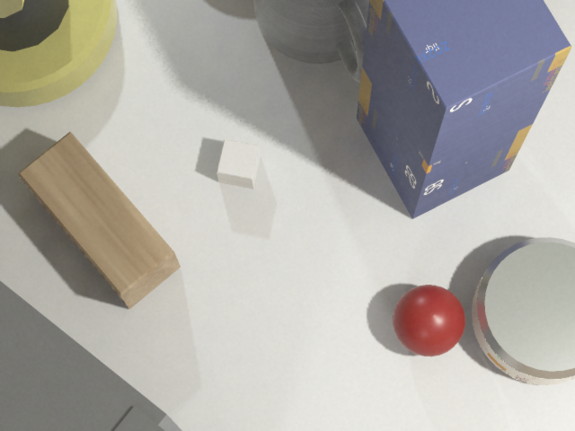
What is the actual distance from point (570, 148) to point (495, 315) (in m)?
0.13

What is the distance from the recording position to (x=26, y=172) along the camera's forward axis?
795 mm

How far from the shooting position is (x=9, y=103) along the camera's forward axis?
2.762 ft

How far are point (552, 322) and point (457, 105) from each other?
19.8 cm

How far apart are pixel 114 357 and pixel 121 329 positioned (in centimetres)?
1.8

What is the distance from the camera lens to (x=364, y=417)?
79.8 cm

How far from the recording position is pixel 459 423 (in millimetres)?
796

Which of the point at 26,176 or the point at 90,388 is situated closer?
the point at 90,388

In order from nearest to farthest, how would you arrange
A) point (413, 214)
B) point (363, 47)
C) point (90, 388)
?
point (90, 388) < point (363, 47) < point (413, 214)

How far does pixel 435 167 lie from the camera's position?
2.390 ft

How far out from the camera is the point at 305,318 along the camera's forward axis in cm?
81.4

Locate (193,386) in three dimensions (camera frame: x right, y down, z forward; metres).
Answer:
(-0.057, 0.104, 0.804)

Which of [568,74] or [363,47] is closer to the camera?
[363,47]

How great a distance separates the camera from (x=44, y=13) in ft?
2.62

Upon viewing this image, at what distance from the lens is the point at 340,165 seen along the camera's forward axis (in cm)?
83.9

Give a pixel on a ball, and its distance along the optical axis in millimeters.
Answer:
[429, 321], 770 millimeters

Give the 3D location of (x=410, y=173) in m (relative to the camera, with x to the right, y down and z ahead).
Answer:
(0.071, -0.024, 0.772)

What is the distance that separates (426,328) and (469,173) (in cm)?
9.6
